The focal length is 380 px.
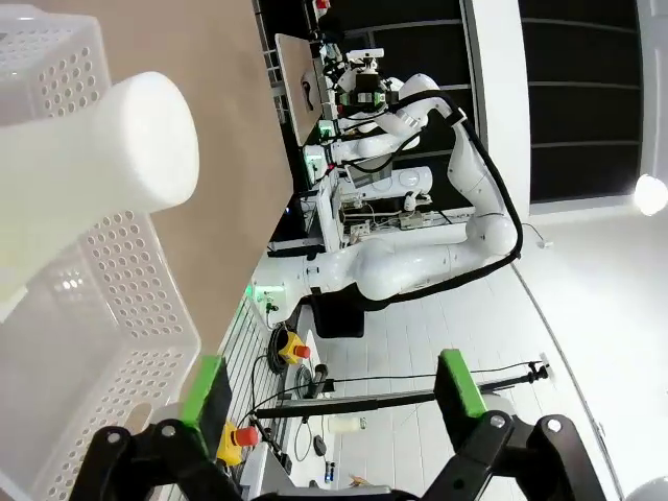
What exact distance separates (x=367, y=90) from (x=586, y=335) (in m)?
3.369

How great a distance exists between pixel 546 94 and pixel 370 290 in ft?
15.066

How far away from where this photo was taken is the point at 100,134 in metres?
0.109

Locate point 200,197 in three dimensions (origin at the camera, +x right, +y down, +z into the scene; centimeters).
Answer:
(-18.5, -8.4, 50.5)

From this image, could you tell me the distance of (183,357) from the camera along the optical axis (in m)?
0.295

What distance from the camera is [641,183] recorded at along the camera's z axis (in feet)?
8.056

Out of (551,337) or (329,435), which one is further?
(551,337)

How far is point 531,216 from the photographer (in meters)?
4.846

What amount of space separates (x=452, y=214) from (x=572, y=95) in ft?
8.042

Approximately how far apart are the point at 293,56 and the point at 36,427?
2.095 metres

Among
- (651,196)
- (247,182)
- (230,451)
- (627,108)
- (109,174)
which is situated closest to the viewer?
(109,174)

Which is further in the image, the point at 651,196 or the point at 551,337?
the point at 551,337

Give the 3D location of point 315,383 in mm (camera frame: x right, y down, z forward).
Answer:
(-55, 416, 1201)

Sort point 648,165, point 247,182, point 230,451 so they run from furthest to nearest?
1. point 648,165
2. point 247,182
3. point 230,451

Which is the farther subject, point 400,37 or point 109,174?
point 400,37

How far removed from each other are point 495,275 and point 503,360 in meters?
1.267

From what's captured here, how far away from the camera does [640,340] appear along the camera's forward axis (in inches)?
105.32

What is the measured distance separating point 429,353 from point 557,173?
11.021ft

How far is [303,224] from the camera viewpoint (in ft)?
9.416

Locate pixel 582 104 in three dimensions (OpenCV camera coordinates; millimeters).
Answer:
(3374, -2057, 4000)

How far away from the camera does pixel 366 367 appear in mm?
3283

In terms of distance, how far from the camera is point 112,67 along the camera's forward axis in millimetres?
309

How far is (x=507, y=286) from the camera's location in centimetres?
379.4
